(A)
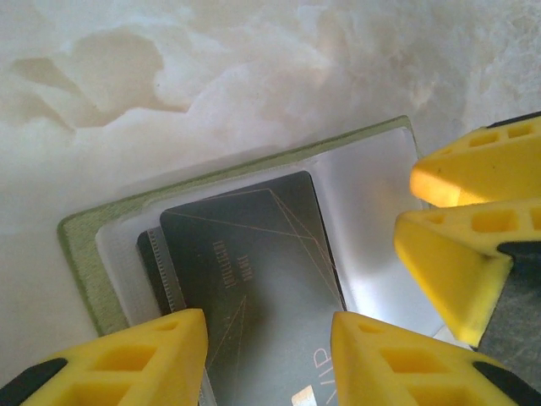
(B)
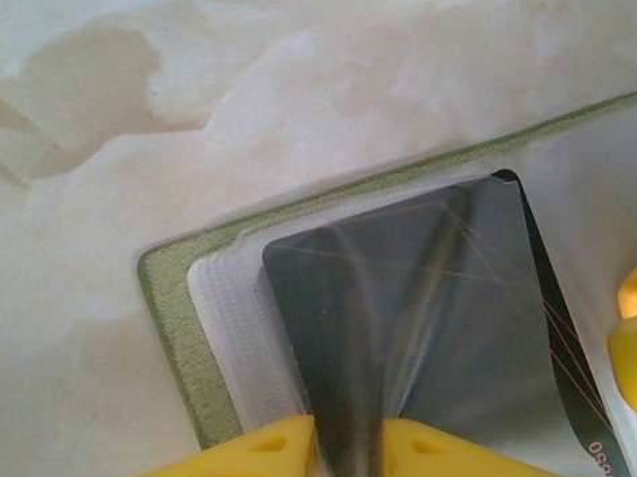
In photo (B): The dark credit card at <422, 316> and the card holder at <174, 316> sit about 5.0 cm from each other.
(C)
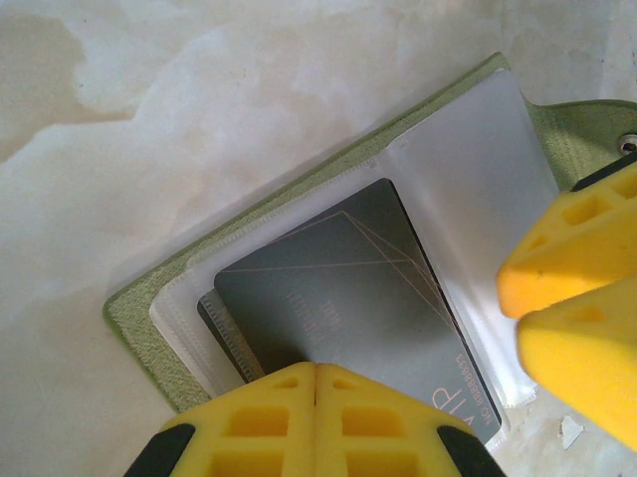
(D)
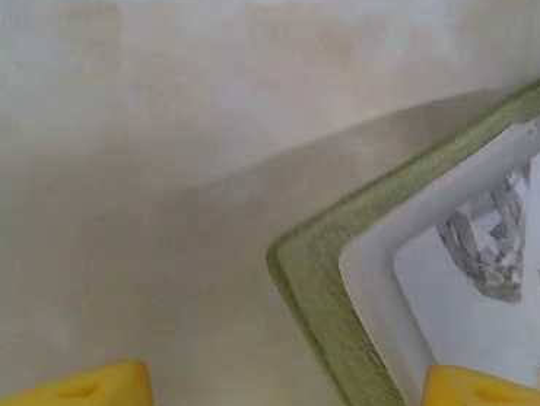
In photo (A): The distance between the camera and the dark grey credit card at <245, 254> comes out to 11.7 cm.
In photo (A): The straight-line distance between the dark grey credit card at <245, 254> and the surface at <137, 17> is 8.4 cm.
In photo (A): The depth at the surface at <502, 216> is 9.1 cm.
